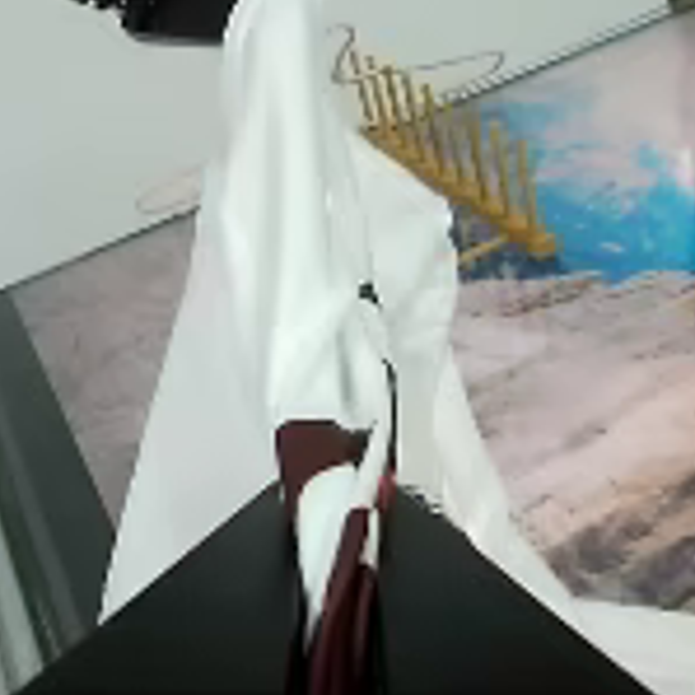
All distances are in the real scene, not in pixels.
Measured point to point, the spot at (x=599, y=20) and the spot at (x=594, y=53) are 4 centimeters apart.
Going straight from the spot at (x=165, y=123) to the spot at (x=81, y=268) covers 17 centimeters.
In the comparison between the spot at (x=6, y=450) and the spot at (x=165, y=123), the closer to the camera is the spot at (x=6, y=450).
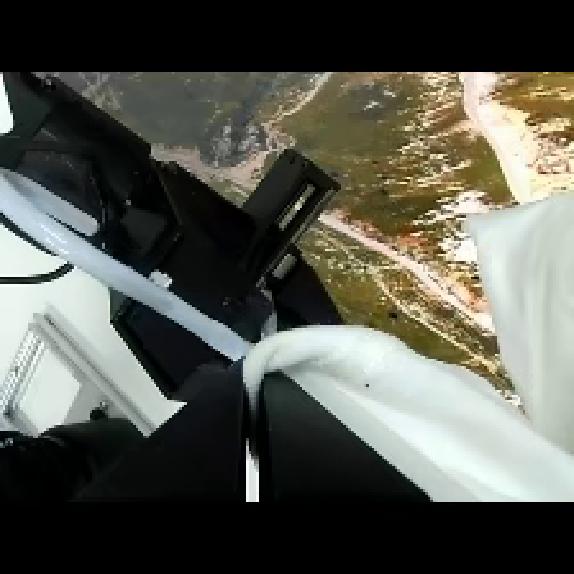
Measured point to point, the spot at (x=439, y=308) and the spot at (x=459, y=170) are 10 centimeters apart.
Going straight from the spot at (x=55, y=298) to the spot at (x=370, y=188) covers 38 centimeters.
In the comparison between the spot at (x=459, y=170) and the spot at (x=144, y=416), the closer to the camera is the spot at (x=459, y=170).
